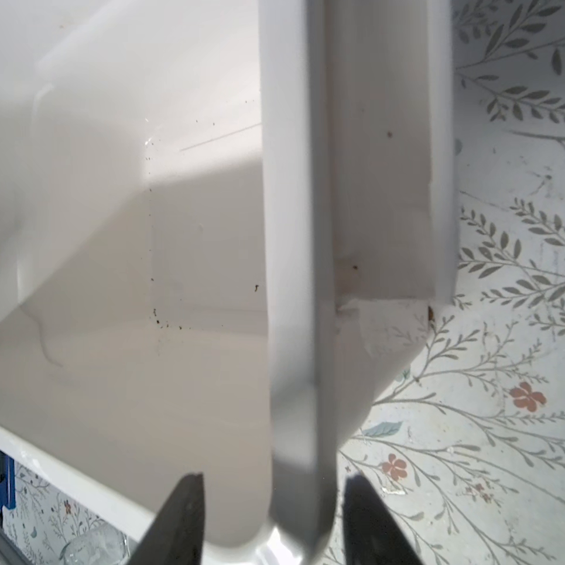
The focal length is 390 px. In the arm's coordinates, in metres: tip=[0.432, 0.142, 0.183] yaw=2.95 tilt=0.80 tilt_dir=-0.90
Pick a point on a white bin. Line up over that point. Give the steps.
White bin: at (199, 269)
Going straight down, the gripper lands at: (278, 491)
Error right in the image ~ -0.212 m
Error up in the image ~ 0.060 m
Image right, in the arm's axes = (cos(yaw), sin(yaw)) = (cos(2.95), sin(2.95)) = (-0.982, 0.190)
Image up, in the arm's axes = (-sin(yaw), cos(yaw)) = (-0.190, -0.982)
Move = error right * image right + error up * image up = -0.212 * (-0.982, 0.190) + 0.060 * (-0.190, -0.982) = (0.197, -0.099) m
New position = tip + move = (0.432, 0.142) + (0.197, -0.099) = (0.629, 0.043) m
Length of the move = sqrt(0.197**2 + (-0.099)**2) = 0.220 m
Lined up before the move (within 0.02 m)? 0.220 >= 0.02, so no
